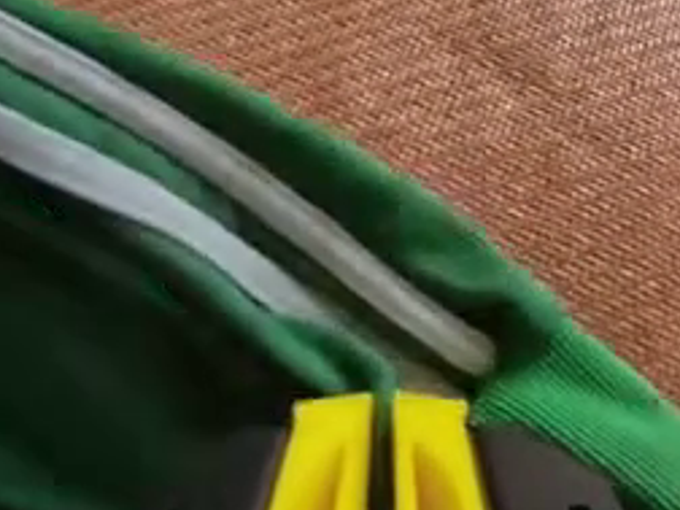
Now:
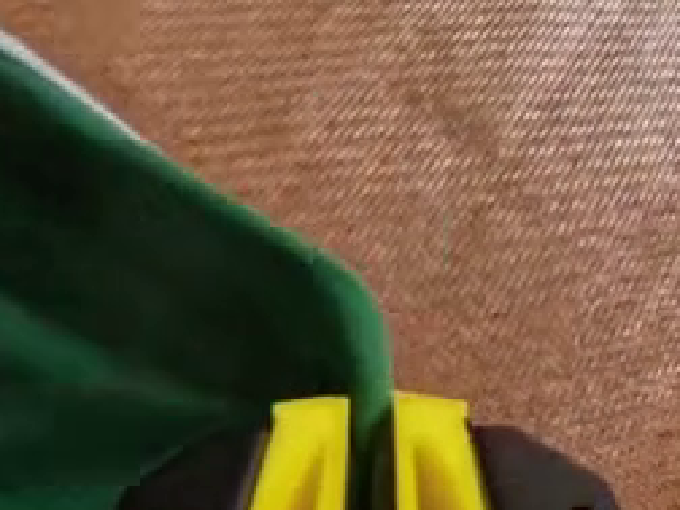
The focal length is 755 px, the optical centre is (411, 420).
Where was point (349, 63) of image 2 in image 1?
[389, 21]
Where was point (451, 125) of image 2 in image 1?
[504, 66]
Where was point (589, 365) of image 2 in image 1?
out of view
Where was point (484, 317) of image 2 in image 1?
[576, 255]
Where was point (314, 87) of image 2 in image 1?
[361, 53]
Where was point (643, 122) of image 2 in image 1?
out of view
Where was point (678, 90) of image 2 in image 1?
out of view
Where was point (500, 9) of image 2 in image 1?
out of view
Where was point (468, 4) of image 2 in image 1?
out of view
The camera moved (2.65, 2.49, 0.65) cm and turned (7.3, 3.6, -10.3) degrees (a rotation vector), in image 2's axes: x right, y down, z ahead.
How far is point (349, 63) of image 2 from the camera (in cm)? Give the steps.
Match in image 1: (389, 21)
Lens distortion: too large to triangulate
Depth by eye ~ 32.0 cm
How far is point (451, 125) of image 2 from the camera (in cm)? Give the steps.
Match in image 1: (504, 66)
Lens distortion: too large to triangulate
Depth by eye ~ 32.2 cm
